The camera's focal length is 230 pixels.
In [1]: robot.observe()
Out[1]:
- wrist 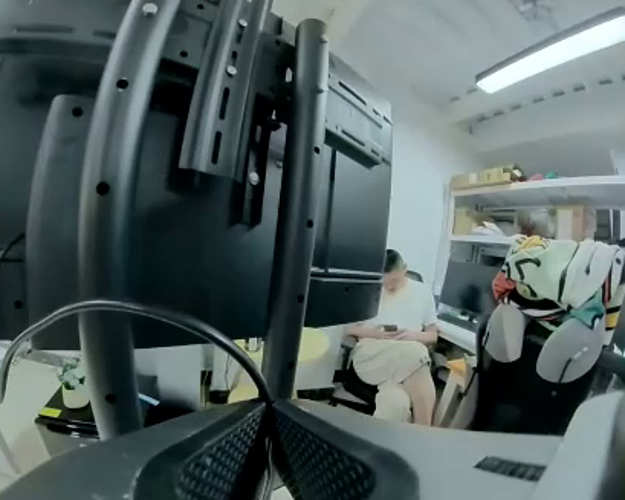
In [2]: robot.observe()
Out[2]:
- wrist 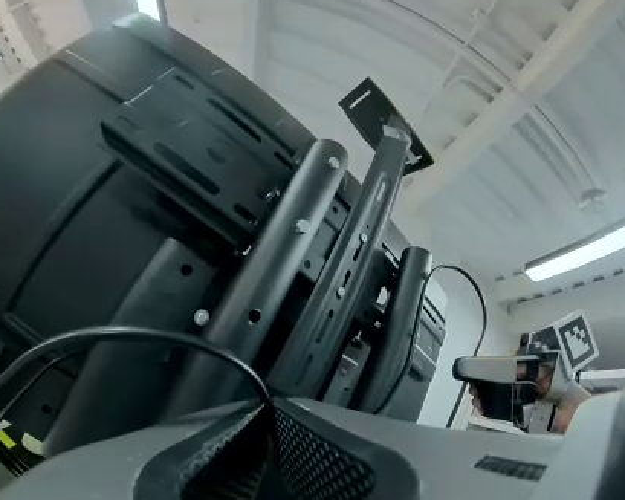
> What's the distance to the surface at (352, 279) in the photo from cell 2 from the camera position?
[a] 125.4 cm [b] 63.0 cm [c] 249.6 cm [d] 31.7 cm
[d] 31.7 cm
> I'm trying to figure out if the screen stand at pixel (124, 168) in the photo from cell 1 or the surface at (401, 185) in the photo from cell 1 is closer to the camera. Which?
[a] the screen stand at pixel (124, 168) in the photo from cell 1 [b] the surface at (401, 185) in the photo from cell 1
[a] the screen stand at pixel (124, 168) in the photo from cell 1
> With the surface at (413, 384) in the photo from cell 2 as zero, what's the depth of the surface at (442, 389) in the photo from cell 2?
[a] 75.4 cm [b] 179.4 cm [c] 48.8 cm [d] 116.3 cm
[d] 116.3 cm
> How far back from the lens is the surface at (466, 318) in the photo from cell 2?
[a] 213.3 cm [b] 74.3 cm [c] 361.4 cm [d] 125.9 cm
[a] 213.3 cm
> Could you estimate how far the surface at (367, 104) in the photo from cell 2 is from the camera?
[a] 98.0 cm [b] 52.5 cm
[b] 52.5 cm
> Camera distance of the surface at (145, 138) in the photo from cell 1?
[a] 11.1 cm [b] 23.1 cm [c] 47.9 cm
[b] 23.1 cm
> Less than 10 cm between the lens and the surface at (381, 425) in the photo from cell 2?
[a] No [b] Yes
[b] Yes
